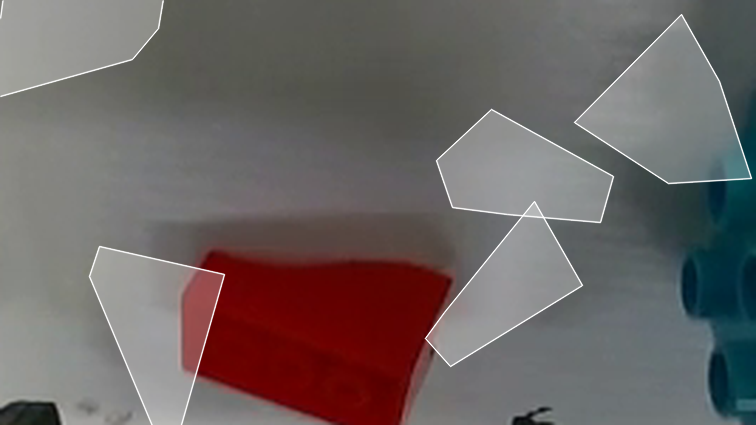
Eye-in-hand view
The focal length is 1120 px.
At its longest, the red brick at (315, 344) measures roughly 3.3 cm.
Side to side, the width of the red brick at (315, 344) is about 2.1 cm.
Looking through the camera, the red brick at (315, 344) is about 14.3 cm away.
